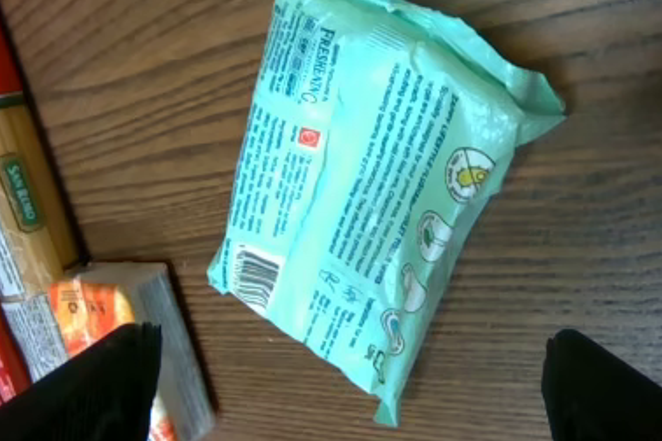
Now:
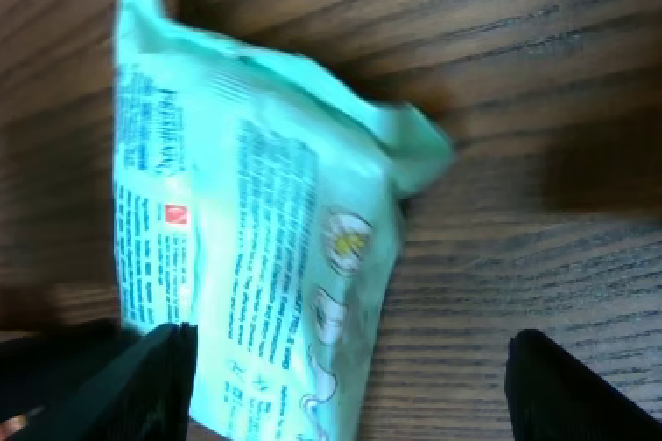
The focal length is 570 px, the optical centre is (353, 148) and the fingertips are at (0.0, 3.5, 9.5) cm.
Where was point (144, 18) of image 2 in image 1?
out of view
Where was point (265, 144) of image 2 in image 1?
[409, 85]
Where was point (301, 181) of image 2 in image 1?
[435, 120]
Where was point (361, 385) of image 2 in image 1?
[434, 309]
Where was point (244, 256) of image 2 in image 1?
[362, 181]
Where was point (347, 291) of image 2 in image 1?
[458, 216]
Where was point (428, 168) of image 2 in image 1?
[545, 122]
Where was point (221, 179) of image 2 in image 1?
[360, 111]
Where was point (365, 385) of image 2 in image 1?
[436, 311]
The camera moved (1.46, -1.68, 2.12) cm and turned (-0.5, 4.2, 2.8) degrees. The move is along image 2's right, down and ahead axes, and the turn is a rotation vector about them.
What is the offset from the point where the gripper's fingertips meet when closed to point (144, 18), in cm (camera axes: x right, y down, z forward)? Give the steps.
Same point in image 1: out of view, so can't triangulate
Depth ~ 11.7 cm
Right of the camera = (x - centre x) * depth / focal length = (144 - 353) * 11.7 / 570 = -4.3 cm
Down from the camera = (y - centre y) * depth / focal length = (18 - 148) * 11.7 / 570 = -2.7 cm
Offset = (right, down, depth) - fingertips = (-4.3, -2.7, 11.7) - (0.0, 3.5, 9.5) = (-4.3, -6.2, 2.2) cm
Is that point where the fingertips would close? no
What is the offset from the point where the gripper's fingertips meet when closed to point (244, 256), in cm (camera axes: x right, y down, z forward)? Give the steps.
Same point in image 1: (362, 181)
Lens distortion: small
Corrected for the turn = (362, 181) rotated by (0.5, -4.2, -2.8) degrees = (322, 177)
Shift in y = 177 - 256 = -79 px
Pixels from centre = 177 - 148 = 29 px
Depth = (focal length * move down - pixels from centre * move ahead) / shift = (570 * (-1.68) - 29 * 2.12) / (-79) = (-957.6 - 61.48) / (-79) = -1019.08 / (-79) = 12.9 cm
Right of the camera = (x - centre x) * depth / focal length = (244 - 353) * 12.9 / 570 = -2.5 cm
Down from the camera = (y - centre y) * depth / focal length = (256 - 148) * 12.9 / 570 = 2.4 cm
Offset = (right, down, depth) - fingertips = (-2.5, 2.4, 12.9) - (0.0, 3.5, 9.5) = (-2.5, -1.1, 3.4) cm
Is that point where the fingertips would close? no
